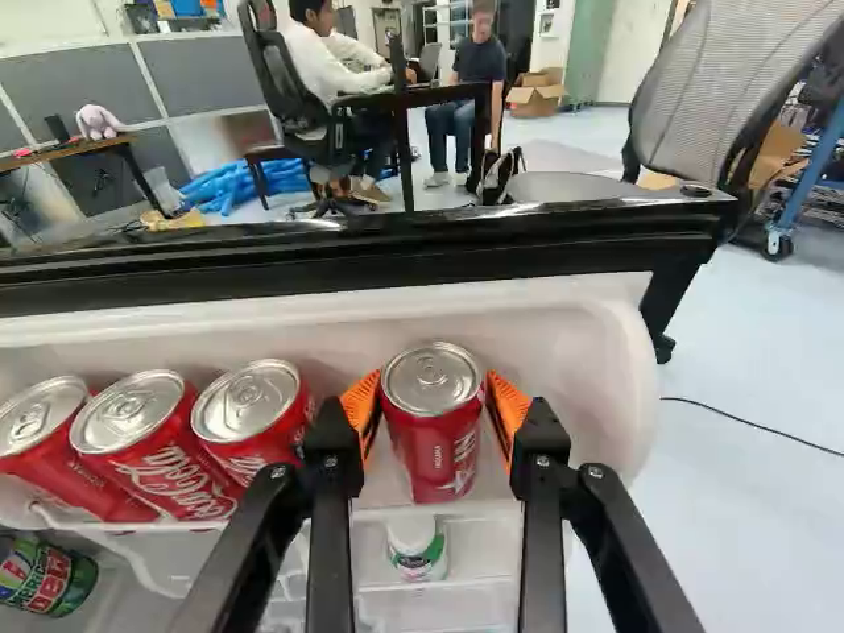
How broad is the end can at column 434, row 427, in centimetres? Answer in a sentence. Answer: The true width of the end can at column 434, row 427 is 5.0 cm.
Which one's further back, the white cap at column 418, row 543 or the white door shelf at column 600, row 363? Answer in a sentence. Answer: Of the pair the white cap at column 418, row 543 and the white door shelf at column 600, row 363, the one farther out is the white cap.
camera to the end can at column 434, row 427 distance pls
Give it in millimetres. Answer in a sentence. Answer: Looking through the camera, the end can at column 434, row 427 is about 157 mm away.
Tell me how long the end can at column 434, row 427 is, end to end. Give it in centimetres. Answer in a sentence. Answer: From one end to the other, the end can at column 434, row 427 is roughly 10.0 cm.
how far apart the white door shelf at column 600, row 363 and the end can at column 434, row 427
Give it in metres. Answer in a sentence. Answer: The end can at column 434, row 427 lies at a distance from the white door shelf at column 600, row 363 of about 0.101 m.
